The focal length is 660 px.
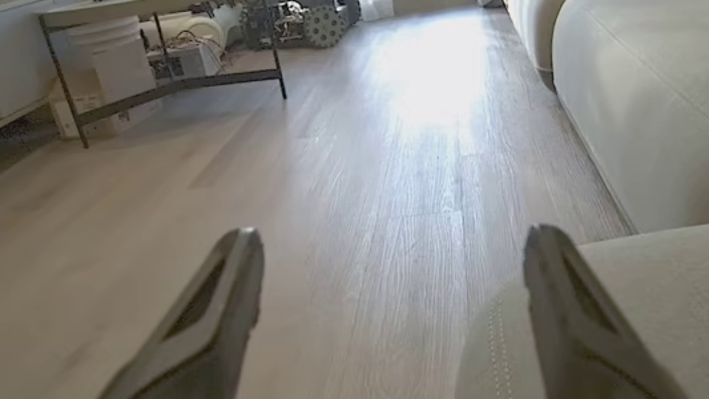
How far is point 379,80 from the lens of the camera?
7.667 feet

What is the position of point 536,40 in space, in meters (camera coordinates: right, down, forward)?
(0.480, -0.420, 1.691)

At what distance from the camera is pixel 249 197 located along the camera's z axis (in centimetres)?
159.4

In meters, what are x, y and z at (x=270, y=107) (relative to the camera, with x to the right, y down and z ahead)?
(-0.292, -0.325, 2.298)

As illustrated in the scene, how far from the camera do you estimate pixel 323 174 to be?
1632mm

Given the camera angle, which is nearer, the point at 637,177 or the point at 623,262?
the point at 623,262

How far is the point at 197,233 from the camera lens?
146.0cm

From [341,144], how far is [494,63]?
30.62 inches

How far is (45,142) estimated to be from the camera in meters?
2.419

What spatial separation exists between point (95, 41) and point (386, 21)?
162.1cm

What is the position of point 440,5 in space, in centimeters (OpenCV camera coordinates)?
(46.6, -104.8, 347.5)

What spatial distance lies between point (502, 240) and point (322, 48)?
212.9 cm

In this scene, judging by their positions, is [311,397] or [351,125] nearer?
[311,397]

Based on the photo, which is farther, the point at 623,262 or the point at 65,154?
the point at 65,154

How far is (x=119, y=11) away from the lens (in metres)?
2.129

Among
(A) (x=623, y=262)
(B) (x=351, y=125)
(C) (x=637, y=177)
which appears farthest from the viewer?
(B) (x=351, y=125)

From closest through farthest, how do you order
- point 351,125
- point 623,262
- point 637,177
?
point 623,262, point 637,177, point 351,125

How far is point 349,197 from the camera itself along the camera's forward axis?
1.481 metres

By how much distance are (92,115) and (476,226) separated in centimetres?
149.2

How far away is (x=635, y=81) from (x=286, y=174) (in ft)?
3.210

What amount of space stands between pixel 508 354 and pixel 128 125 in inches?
87.03

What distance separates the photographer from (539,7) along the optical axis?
166.9 cm

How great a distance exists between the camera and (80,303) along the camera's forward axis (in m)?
1.276
